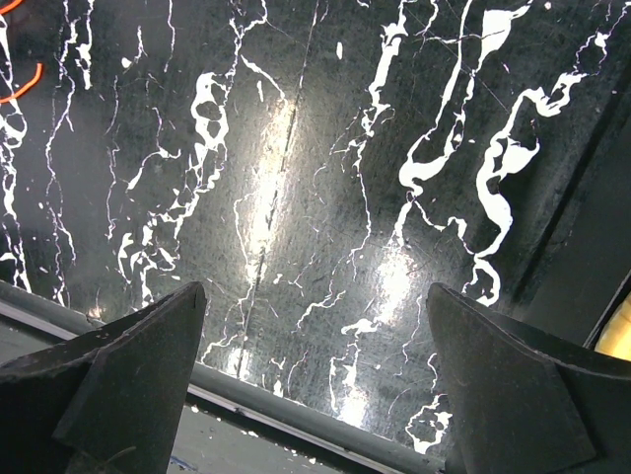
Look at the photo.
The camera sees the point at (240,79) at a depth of 22.1 centimeters.
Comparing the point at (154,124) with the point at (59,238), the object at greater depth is the point at (59,238).
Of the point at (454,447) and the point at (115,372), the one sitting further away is the point at (454,447).
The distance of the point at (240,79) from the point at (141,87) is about 6.8 centimeters.
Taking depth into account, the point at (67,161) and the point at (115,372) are 24.4 centimeters apart.
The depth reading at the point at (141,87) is 23.8 centimeters.
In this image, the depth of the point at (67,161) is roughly 27.0 centimeters.
